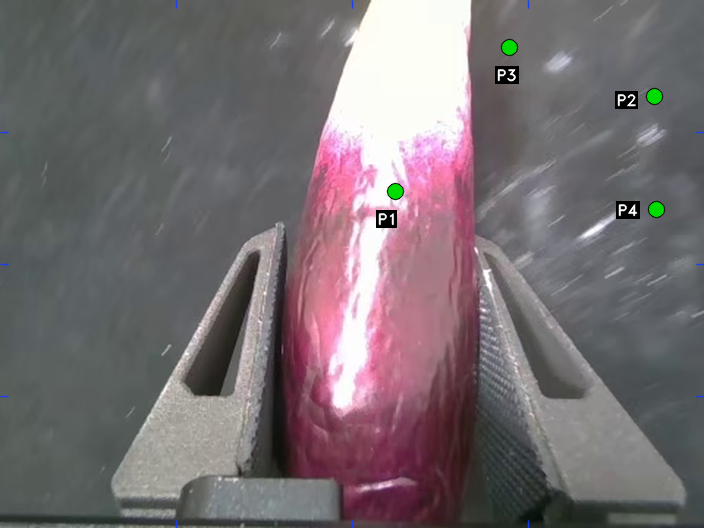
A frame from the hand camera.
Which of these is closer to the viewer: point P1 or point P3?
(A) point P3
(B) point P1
(B)
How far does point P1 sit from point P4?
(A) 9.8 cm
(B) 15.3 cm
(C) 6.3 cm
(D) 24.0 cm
(A)
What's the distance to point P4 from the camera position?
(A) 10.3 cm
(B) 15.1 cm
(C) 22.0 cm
(B)
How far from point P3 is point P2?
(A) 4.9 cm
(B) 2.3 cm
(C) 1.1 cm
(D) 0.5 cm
(A)
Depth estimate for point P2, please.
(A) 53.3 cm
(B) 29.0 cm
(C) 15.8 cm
(C)
